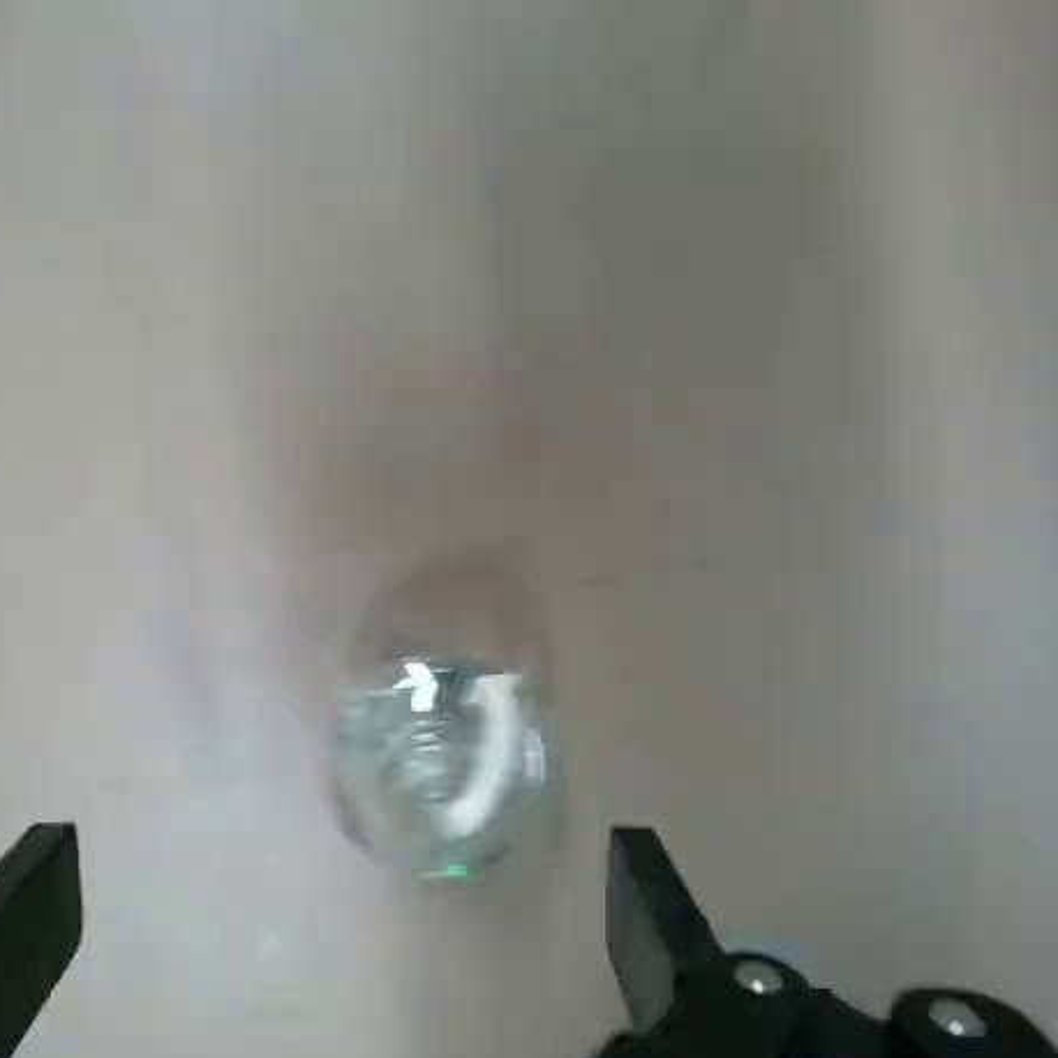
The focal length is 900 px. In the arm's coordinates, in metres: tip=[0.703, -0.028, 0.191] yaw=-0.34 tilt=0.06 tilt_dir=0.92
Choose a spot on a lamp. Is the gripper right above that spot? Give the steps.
Lamp: at (442, 758)
Where the gripper would land: (375, 645)
Error right in the picture ≈ 0.026 m
Error up in the picture ≈ -0.043 m
Picture right, in the arm's axes = (cos(yaw), sin(yaw)) = (cos(-0.34), sin(-0.34)) = (0.943, -0.333)
Picture up, in the arm's axes = (-sin(yaw), cos(yaw)) = (0.333, 0.943)
Move = error right × picture right + error up × picture up = 0.026 × (0.943, -0.333) + (-0.043) × (0.333, 0.943) = (0.010, -0.049) m
Goal = tip + move = (0.703, -0.028) + (0.010, -0.049) = (0.713, -0.077) m
Length of the move = √(0.010² + (-0.049)²) = 0.050 m
Lined up (within 0.02 m)? 0.050 ≥ 0.02, so no
